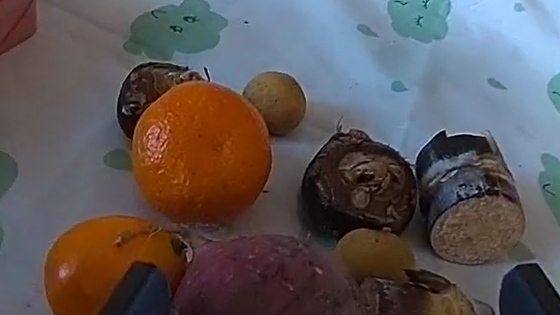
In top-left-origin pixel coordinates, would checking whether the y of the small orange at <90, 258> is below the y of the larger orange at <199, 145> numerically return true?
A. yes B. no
B. no
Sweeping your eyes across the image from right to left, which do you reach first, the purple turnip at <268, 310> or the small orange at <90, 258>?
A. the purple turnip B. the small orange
A. the purple turnip
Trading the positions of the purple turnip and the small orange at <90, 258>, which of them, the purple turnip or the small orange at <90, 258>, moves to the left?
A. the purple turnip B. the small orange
A. the purple turnip
